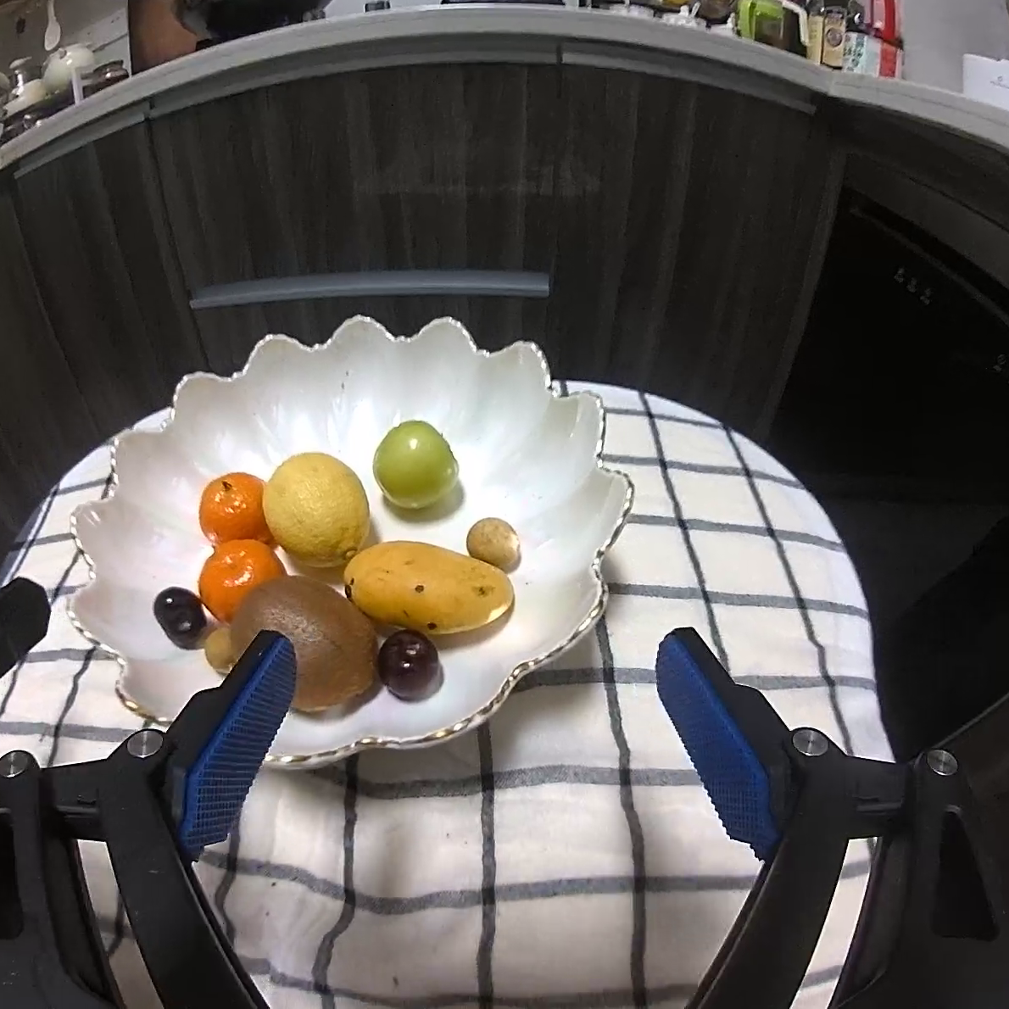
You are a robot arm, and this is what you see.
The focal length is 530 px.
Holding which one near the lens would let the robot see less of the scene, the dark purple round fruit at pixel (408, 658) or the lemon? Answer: the lemon
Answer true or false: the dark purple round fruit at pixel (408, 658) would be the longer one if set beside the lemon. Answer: false
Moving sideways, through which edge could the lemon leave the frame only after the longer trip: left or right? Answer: right
